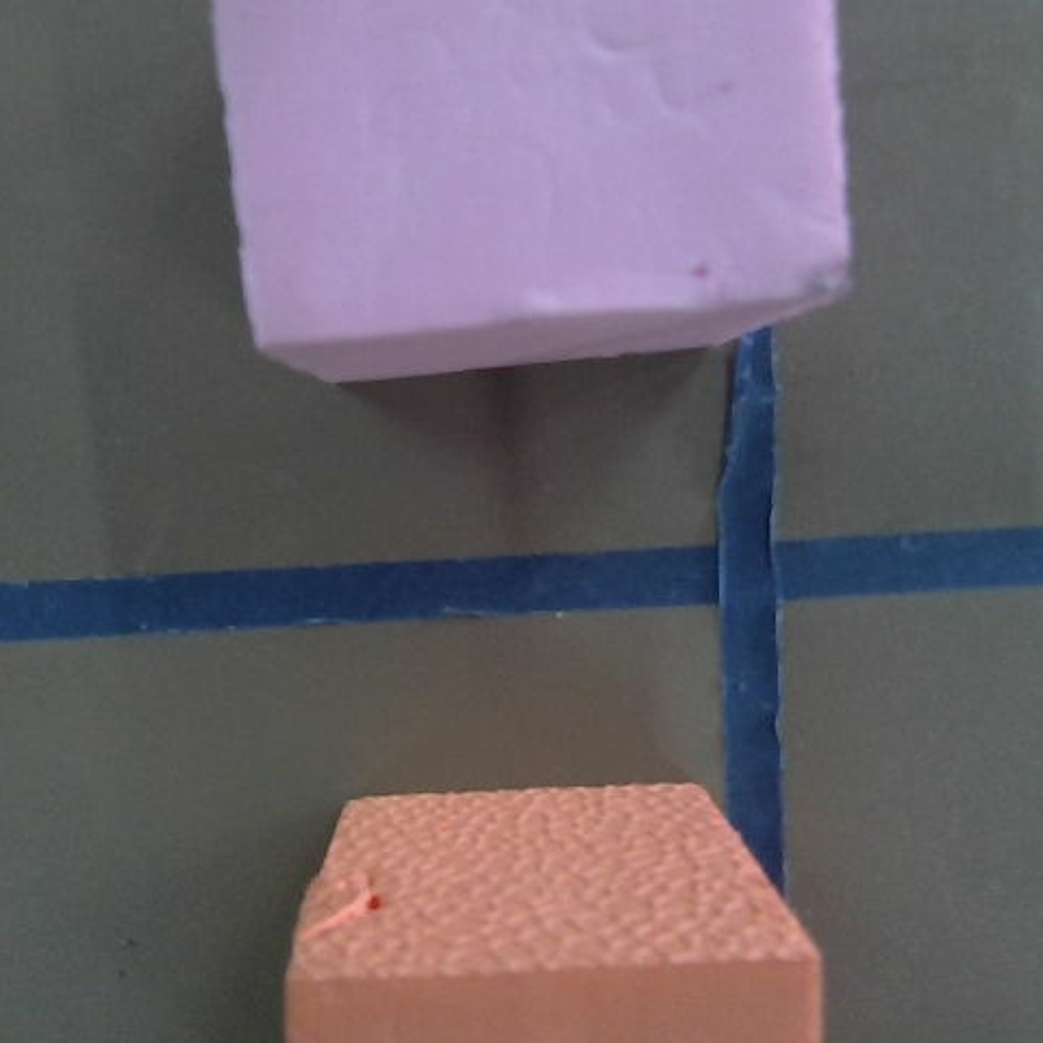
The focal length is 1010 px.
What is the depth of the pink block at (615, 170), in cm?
10.4
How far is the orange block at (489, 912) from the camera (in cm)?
11.9
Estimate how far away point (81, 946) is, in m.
0.171
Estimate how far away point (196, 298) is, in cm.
16.3
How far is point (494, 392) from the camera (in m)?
0.164
